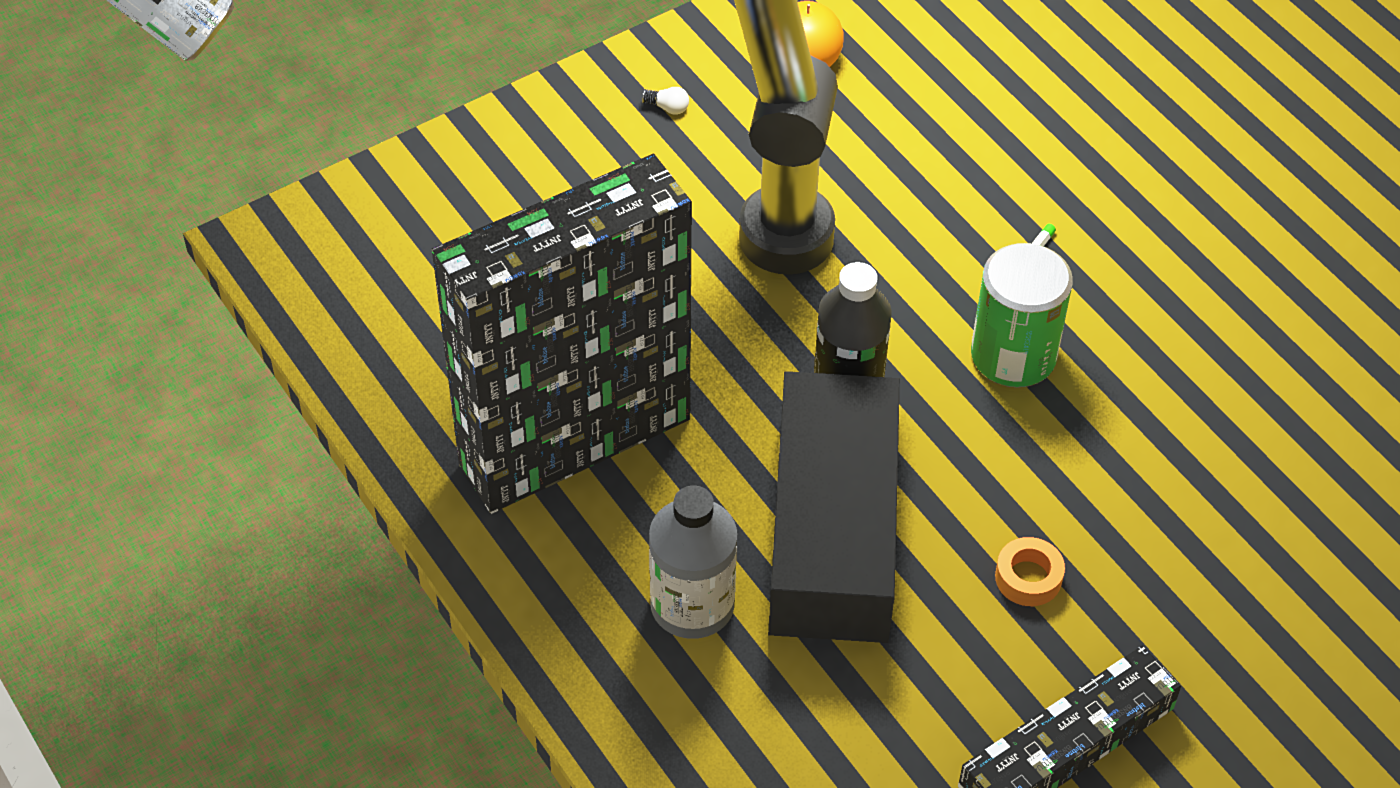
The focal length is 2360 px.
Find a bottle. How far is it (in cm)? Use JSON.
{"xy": [692, 564], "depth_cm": 178.2}
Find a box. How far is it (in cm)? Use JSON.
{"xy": [568, 330], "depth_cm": 180.5}
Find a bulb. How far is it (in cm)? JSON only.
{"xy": [668, 99], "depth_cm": 218.7}
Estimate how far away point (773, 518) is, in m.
1.932
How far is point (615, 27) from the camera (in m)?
3.404
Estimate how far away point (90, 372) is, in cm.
301.9
